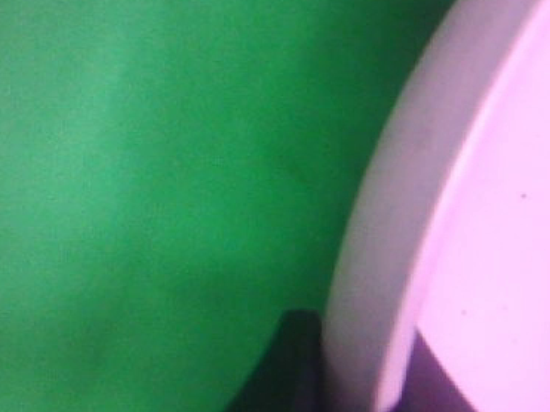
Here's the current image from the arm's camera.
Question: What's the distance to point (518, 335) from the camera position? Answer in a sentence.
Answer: Looking through the camera, point (518, 335) is about 14.3cm away.

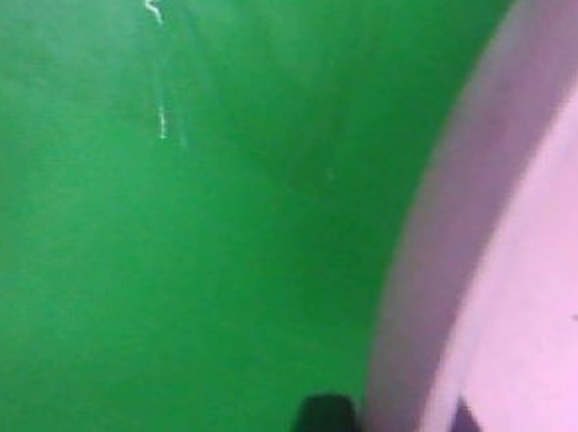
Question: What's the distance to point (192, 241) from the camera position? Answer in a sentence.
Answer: Looking through the camera, point (192, 241) is about 20.7cm away.

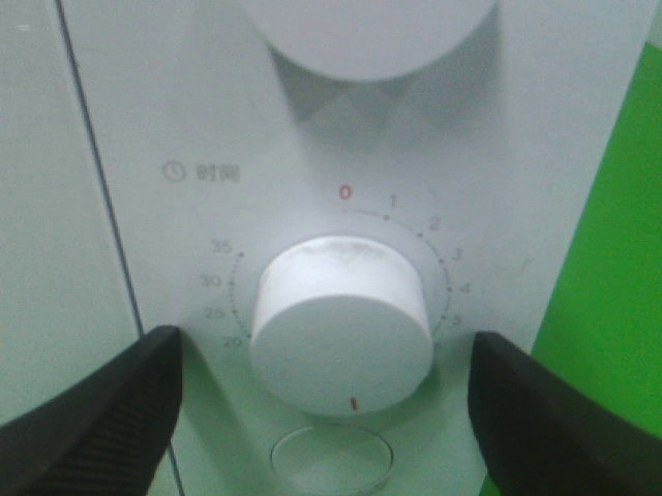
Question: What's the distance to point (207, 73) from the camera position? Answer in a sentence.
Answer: Looking through the camera, point (207, 73) is about 8.5cm away.

